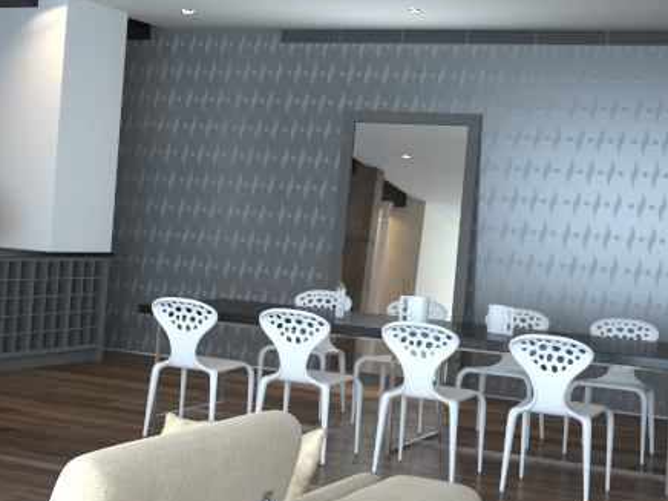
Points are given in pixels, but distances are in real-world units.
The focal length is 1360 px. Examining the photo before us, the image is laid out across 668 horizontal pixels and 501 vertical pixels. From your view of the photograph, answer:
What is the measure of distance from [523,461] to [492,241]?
149 inches

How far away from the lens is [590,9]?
9.96 meters

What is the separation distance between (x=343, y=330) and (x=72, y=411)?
1.95 metres

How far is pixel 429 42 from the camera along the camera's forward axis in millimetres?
11563

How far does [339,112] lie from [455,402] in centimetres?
485

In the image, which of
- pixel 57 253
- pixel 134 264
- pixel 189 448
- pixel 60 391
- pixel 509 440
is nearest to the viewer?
pixel 189 448

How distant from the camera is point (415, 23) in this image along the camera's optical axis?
1114cm

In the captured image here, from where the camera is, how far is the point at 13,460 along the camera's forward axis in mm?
6969

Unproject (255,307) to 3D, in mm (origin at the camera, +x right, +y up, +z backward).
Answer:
(-525, -373, -9024)

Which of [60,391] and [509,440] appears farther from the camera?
[60,391]

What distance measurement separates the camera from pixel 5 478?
21.3ft

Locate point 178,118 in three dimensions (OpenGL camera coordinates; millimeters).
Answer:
(-1421, 1203, -12313)

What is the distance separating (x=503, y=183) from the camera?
11175mm

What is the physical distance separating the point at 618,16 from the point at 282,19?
9.17 feet

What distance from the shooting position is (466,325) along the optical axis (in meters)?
8.75

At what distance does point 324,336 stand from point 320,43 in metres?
4.80

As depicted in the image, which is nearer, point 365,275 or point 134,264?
point 365,275

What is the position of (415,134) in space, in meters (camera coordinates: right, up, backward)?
(0.68, 0.98, -11.42)

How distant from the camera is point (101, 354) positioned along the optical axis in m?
11.6

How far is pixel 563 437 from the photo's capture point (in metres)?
9.30

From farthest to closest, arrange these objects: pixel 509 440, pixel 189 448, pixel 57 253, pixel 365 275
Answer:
pixel 365 275, pixel 57 253, pixel 509 440, pixel 189 448

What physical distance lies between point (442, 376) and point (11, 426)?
2782mm

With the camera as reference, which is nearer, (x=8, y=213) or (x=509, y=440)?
(x=509, y=440)
